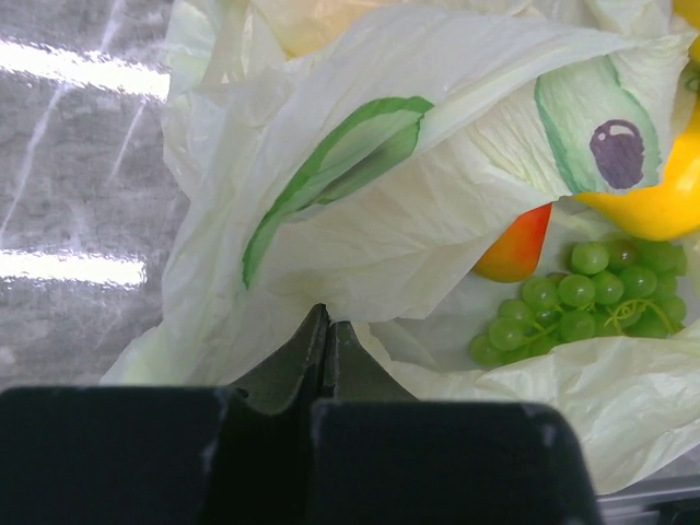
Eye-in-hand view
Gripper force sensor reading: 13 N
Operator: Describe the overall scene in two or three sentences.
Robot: A pale, translucent plastic bag with printed green designs lies open on a grey, shiny surface. Inside it are a bunch of green grapes, a red-orange item and something bright yellow. A dark gripper reaches in from the bottom of the view.
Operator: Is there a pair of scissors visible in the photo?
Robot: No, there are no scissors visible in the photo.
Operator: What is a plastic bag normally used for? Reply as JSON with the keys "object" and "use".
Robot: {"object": "plastic bag", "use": "holding and carrying items such as groceries"}
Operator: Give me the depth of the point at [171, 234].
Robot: About 19.5 cm
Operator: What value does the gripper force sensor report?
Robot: The gripper force sensor reports 13 N.
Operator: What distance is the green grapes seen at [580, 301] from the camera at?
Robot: About 23.4 cm
